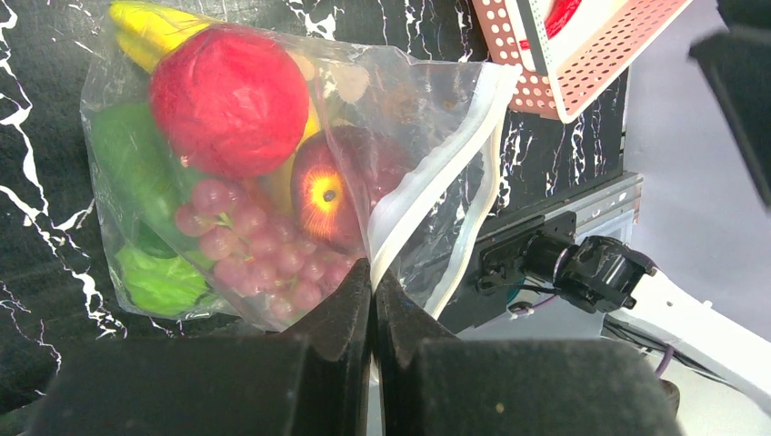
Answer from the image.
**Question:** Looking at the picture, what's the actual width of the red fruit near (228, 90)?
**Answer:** 2.9 inches

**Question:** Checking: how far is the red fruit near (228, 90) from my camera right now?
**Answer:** 7.2 inches

